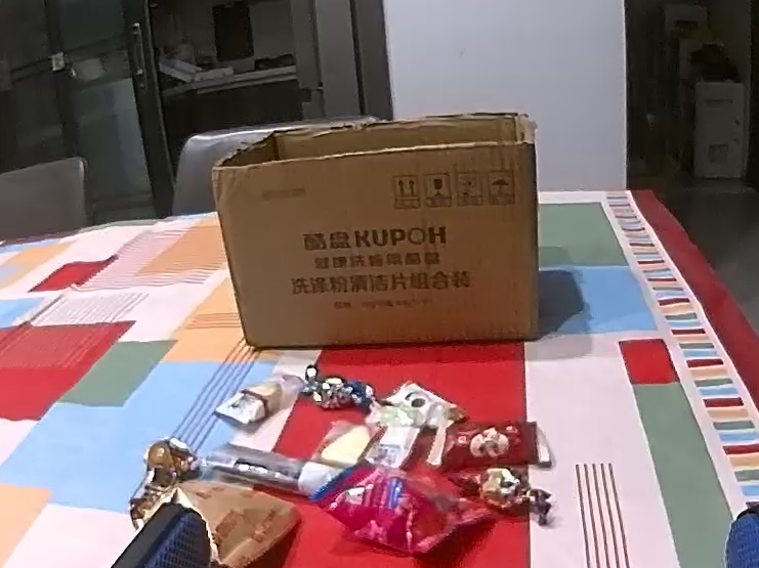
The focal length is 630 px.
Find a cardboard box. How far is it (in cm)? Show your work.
Position in the image: (365, 230)
Opposite edges: (224, 237), (536, 225)
Span in pixels = √((536 - 224)² + (237 - 225)²) = 312 px
True span ≈ 23.0 cm
Distance = focal length × true span / span in pixels = 630 × 23.0 / 312 = 46.4 cm
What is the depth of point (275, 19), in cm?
362.5
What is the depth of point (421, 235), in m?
0.44
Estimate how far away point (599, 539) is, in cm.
29.9
